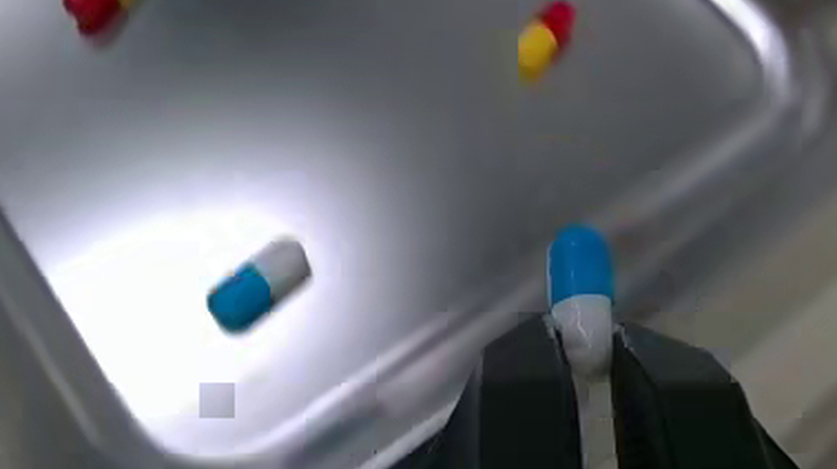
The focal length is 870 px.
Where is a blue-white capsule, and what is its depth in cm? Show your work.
Pixel: (280, 266)
Edge pixels: (215, 320), (304, 250)
Apparent size = sqrt((304 - 215)^2 + (320 - 250)^2) = 113 px
True size ≈ 2.2 cm
Distance = focal length * true size / apparent size = 870 * 2.2 / 113 = 16.9 cm
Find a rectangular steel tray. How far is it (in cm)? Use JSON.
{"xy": [38, 193], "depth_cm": 17.6}
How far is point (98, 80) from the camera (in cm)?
18.8
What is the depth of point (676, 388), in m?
0.076
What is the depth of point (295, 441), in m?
0.161
